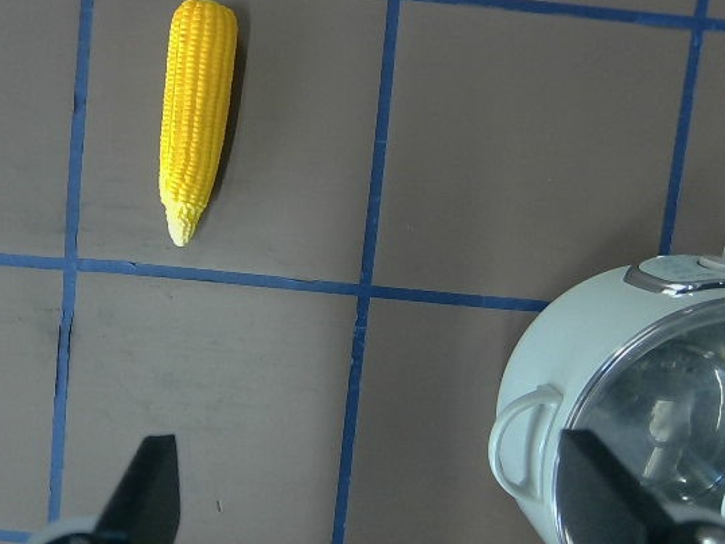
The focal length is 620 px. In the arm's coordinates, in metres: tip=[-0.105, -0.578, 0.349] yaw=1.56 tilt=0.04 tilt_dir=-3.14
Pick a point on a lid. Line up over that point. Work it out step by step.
Lid: at (662, 403)
Spot straight below the gripper: (330, 263)
Error right in the image ~ 0.254 m
Error up in the image ~ -0.105 m
Image right, in the arm's axes = (cos(yaw), sin(yaw)) = (cos(1.56), sin(1.56)) = (0.011, 1.000)
Image up, in the arm's axes = (-sin(yaw), cos(yaw)) = (-1.000, 0.011)
Move = error right * image right + error up * image up = 0.254 * (0.011, 1.000) + (-0.105) * (-1.000, 0.011) = (0.108, 0.253) m
Target = tip + move = (-0.105, -0.578) + (0.108, 0.253) = (0.003, -0.325) m
Distance to move = sqrt(0.108**2 + 0.253**2) = 0.275 m
Lined up before the move (within 0.02 m)? 0.275 >= 0.02, so no
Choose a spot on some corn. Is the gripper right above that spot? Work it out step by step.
Corn: at (201, 46)
Spot straight below the gripper: (330, 263)
Error right in the image ~ -0.095 m
Error up in the image ~ 0.166 m
Image right, in the arm's axes = (cos(yaw), sin(yaw)) = (cos(1.56), sin(1.56)) = (0.011, 1.000)
Image up, in the arm's axes = (-sin(yaw), cos(yaw)) = (-1.000, 0.011)
Move = error right * image right + error up * image up = -0.095 * (0.011, 1.000) + 0.166 * (-1.000, 0.011) = (-0.167, -0.093) m
Target = tip + move = (-0.105, -0.578) + (-0.167, -0.093) = (-0.272, -0.671) m
Distance to move = sqrt((-0.167)**2 + (-0.093)**2) = 0.191 m
Lined up (within 0.02 m)? 0.191 >= 0.02, so no
